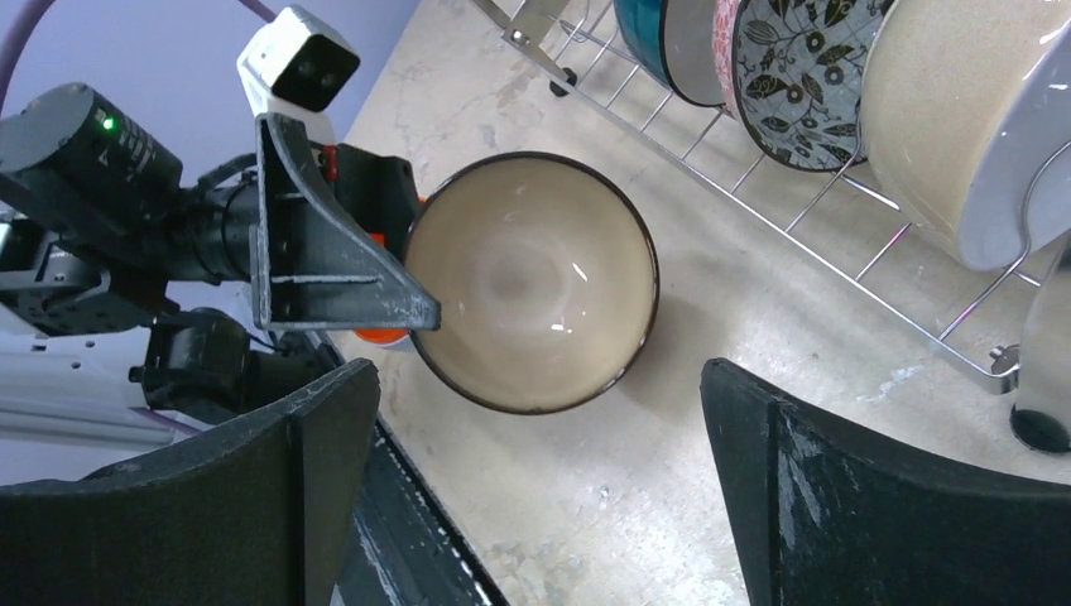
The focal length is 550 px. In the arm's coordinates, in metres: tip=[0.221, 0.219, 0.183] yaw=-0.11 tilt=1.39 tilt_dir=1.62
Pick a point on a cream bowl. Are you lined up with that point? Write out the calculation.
Cream bowl: at (965, 114)
Spot straight below the gripper: (768, 454)
Offset right in the image ≈ 0.107 m
Offset up in the image ≈ 0.056 m
Image right, in the arm's axes = (cos(yaw), sin(yaw)) = (cos(-0.11), sin(-0.11)) = (0.994, -0.110)
Image up, in the arm's axes = (-sin(yaw), cos(yaw)) = (0.110, 0.994)
Move = offset right × image right + offset up × image up = 0.107 × (0.994, -0.110) + 0.056 × (0.110, 0.994) = (0.113, 0.044) m
Goal = tip + move = (0.221, 0.219) + (0.113, 0.044) = (0.334, 0.263) m
Length of the move = √(0.113² + 0.044²) = 0.121 m
Lined up (within 0.02 m)? 0.121 ≥ 0.02, so no
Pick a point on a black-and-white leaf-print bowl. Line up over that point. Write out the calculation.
Black-and-white leaf-print bowl: at (801, 44)
Spot straight below the gripper: (768, 454)
Offset right in the image ≈ 0.069 m
Offset up in the image ≈ 0.168 m
Image right, in the arm's axes = (cos(yaw), sin(yaw)) = (cos(-0.11), sin(-0.11)) = (0.994, -0.110)
Image up, in the arm's axes = (-sin(yaw), cos(yaw)) = (0.110, 0.994)
Move = offset right × image right + offset up × image up = 0.069 × (0.994, -0.110) + 0.168 × (0.110, 0.994) = (0.087, 0.159) m
Goal = tip + move = (0.221, 0.219) + (0.087, 0.159) = (0.308, 0.378) m
Length of the move = √(0.087² + 0.159²) = 0.181 m
Lined up already (within 0.02 m)? 0.181 ≥ 0.02, so no
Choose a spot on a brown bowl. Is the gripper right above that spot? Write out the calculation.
Brown bowl: at (529, 251)
Spot straight below the gripper: (768, 454)
Offset right in the image ≈ -0.081 m
Offset up in the image ≈ 0.107 m
Image right, in the arm's axes = (cos(yaw), sin(yaw)) = (cos(-0.11), sin(-0.11)) = (0.994, -0.110)
Image up, in the arm's axes = (-sin(yaw), cos(yaw)) = (0.110, 0.994)
Move = offset right × image right + offset up × image up = -0.081 × (0.994, -0.110) + 0.107 × (0.110, 0.994) = (-0.069, 0.115) m
Goal = tip + move = (0.221, 0.219) + (-0.069, 0.115) = (0.152, 0.334) m
Length of the move = √((-0.069)² + 0.115²) = 0.134 m
Lined up (within 0.02 m)? 0.134 ≥ 0.02, so no
